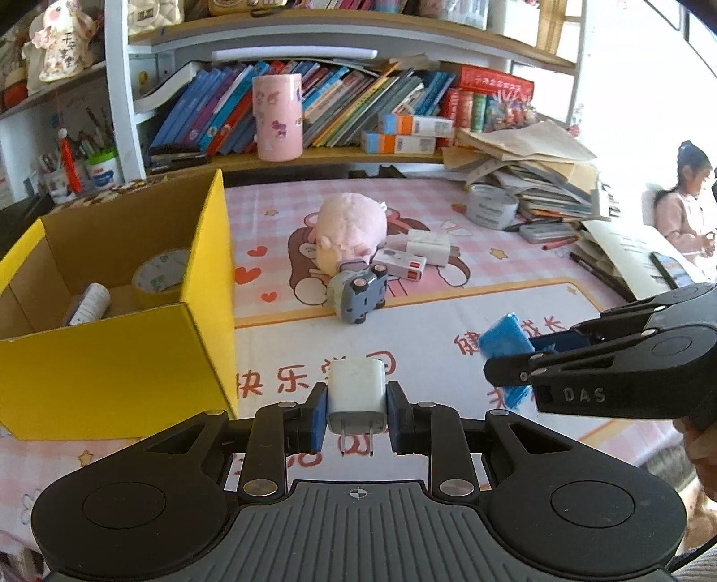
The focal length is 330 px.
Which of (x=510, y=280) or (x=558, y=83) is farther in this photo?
(x=558, y=83)

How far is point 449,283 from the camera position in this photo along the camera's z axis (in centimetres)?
35.5

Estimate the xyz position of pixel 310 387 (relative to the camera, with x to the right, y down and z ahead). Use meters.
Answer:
(-0.038, 0.060, 0.247)

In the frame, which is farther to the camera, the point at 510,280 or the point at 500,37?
the point at 500,37

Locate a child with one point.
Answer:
(683, 202)

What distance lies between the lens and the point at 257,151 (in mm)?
539

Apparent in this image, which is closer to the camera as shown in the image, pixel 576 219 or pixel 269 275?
pixel 269 275

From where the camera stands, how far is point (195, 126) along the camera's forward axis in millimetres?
522

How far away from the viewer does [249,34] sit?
462mm

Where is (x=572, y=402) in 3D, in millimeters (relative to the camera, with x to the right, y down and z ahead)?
(94, 42, 122)

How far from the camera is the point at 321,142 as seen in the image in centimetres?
60.4

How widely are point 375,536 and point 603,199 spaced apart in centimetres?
61.7

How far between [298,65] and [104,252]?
0.476 meters

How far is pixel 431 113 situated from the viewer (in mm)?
605

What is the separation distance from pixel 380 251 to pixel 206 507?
336 millimetres

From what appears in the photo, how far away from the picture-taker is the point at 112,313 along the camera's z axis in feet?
0.942

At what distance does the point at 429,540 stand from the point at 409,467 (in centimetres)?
17.4

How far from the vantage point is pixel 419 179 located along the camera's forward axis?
0.606 metres

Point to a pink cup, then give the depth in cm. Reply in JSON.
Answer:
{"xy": [276, 116], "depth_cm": 48.3}
